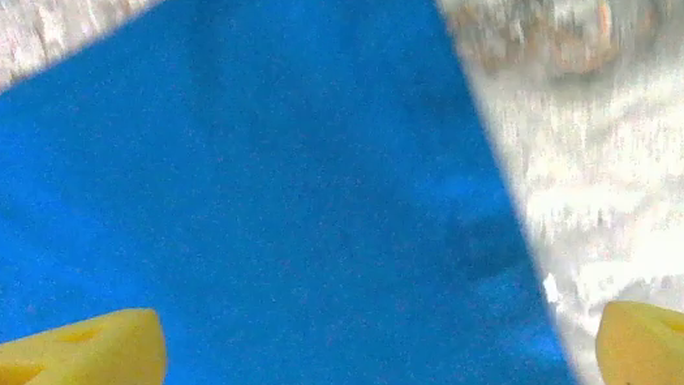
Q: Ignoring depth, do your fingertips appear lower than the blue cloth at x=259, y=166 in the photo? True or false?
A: True.
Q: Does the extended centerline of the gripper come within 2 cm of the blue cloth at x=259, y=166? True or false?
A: false
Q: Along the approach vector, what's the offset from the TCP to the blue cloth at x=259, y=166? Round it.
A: Still 8 cm.
